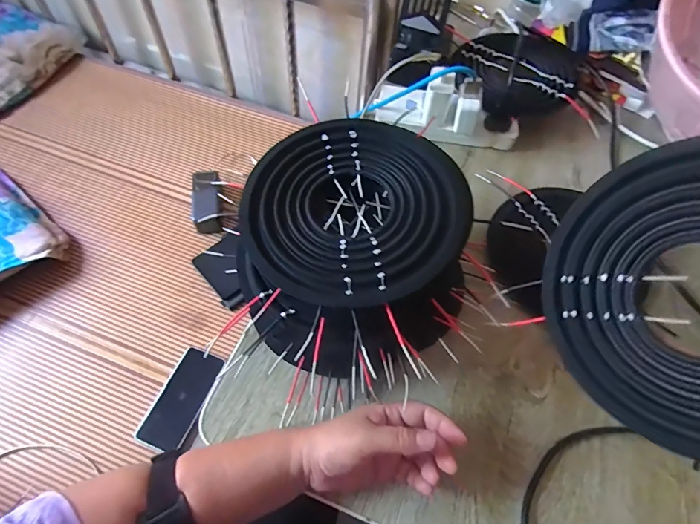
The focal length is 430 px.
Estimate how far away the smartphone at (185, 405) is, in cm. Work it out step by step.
Opposite edges: (212, 354), (153, 448)
Physical size across the line of sight ≈ 18.2 cm
Apparent size = sqrt((212 - 153)^2 + (448 - 354)^2) = 111 px
Depth = focal length * physical size / apparent size = 430 * 18.2 / 111 = 70.5 cm
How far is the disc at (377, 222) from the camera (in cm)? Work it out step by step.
Opposite edges: (238, 213), (472, 213)
Physical size across the line of sight ≈ 19.8 cm
Apparent size = 472 - 238 = 234 px
Depth = focal length * physical size / apparent size = 430 * 19.8 / 234 = 36.4 cm
